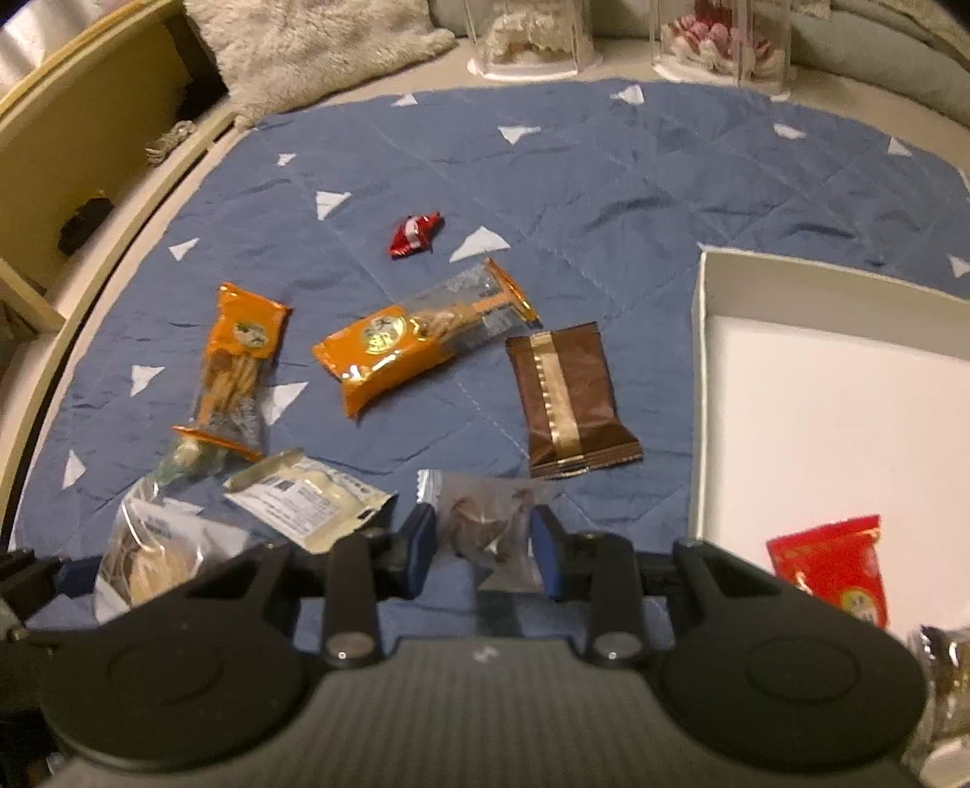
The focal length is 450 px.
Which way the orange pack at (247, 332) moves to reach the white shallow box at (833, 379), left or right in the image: right.
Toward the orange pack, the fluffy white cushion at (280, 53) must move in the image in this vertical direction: down.
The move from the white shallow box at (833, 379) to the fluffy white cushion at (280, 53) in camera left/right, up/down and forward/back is 19 inches to the left, 19 inches up and 9 inches forward.
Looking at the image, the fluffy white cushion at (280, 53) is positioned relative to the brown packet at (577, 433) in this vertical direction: up.
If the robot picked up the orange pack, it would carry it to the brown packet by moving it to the right in the frame.
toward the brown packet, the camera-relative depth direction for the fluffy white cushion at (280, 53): closer
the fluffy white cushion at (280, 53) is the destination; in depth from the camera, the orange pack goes farther
